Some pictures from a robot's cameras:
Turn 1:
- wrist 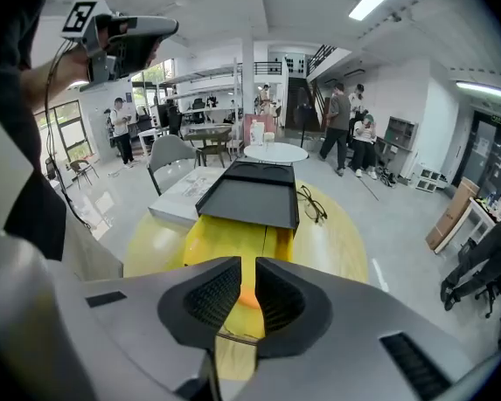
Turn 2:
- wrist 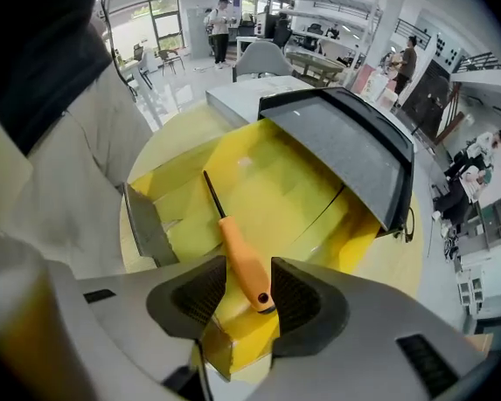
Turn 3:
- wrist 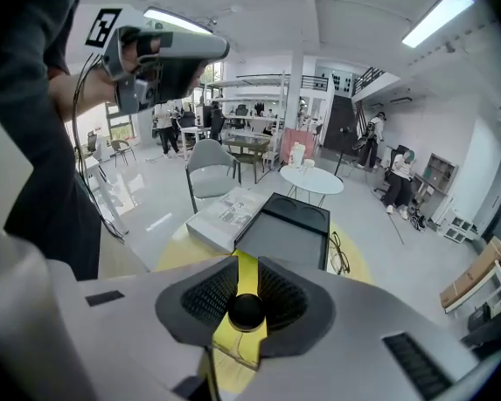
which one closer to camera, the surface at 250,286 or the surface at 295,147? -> The surface at 250,286
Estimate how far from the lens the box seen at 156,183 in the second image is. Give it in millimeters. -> Approximately 137 millimeters
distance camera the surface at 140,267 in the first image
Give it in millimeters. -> Approximately 220 millimeters
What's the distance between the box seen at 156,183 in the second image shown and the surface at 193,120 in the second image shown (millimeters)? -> Approximately 179 millimeters
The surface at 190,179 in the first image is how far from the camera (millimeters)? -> Approximately 429 millimeters
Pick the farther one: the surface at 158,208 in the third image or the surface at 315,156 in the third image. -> The surface at 315,156 in the third image
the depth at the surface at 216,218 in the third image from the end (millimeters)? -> Approximately 305 millimeters
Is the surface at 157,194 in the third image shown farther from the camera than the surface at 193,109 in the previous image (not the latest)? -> Yes
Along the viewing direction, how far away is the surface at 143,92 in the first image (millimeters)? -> Approximately 4365 millimeters
